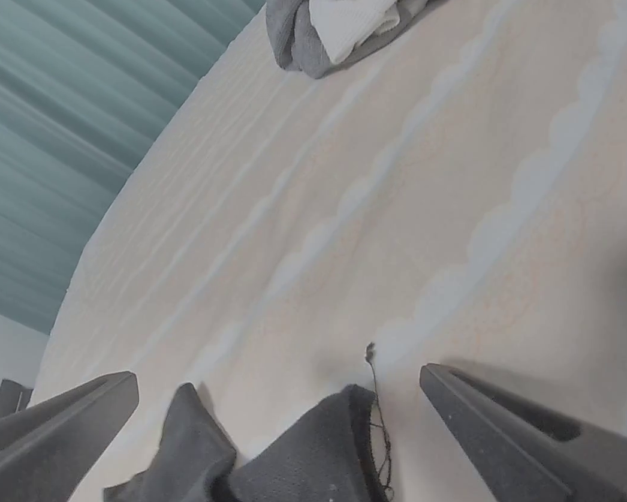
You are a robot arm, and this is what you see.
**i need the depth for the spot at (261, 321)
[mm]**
I'd say 182mm.

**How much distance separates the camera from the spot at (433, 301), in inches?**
5in, roughly.

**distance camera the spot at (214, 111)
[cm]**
It's about 53cm away.

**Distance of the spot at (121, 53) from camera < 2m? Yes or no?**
Yes.

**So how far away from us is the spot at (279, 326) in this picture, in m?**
0.17m, roughly.

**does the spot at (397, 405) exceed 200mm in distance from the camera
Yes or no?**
No.

